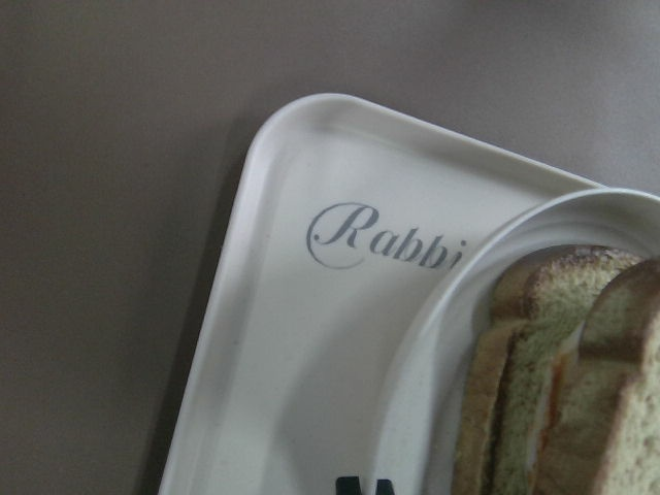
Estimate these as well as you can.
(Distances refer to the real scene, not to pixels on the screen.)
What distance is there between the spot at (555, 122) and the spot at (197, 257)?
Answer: approximately 170 mm
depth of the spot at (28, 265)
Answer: approximately 158 mm
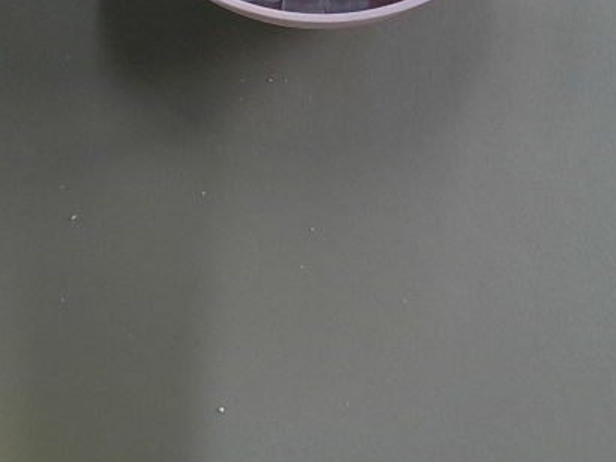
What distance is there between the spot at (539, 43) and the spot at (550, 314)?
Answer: approximately 142 mm
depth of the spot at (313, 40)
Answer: approximately 361 mm
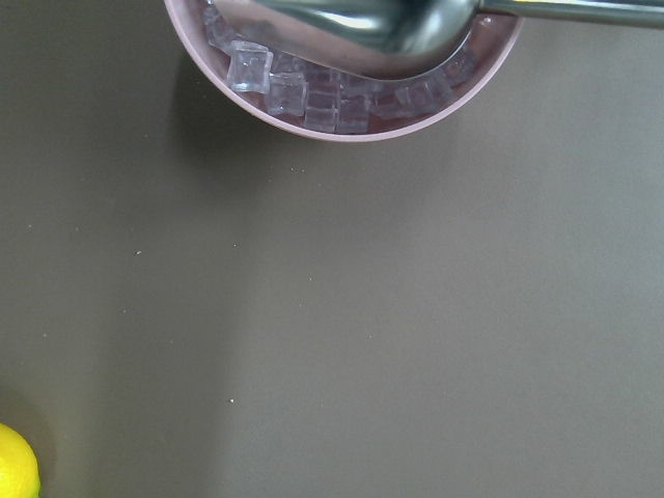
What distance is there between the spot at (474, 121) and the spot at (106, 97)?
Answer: approximately 265 mm
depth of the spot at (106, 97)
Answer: approximately 338 mm
